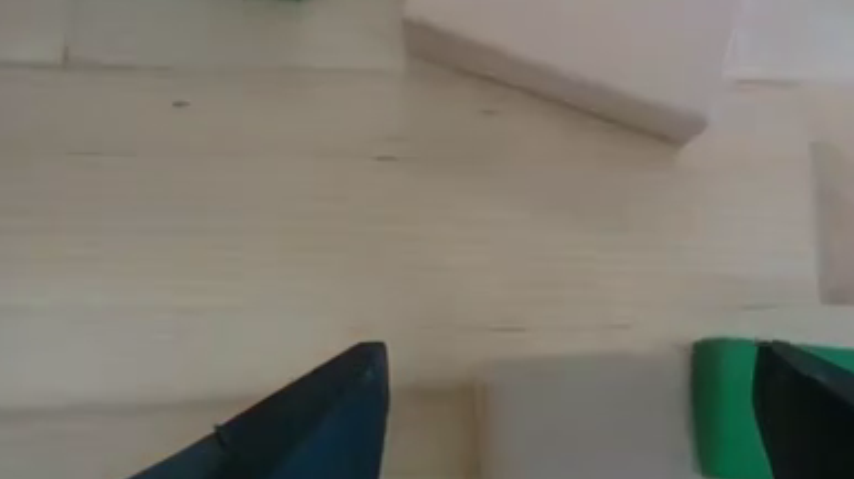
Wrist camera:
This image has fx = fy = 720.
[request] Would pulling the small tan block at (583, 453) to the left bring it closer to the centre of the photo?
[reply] yes
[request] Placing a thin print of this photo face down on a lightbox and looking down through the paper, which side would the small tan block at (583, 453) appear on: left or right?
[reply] left
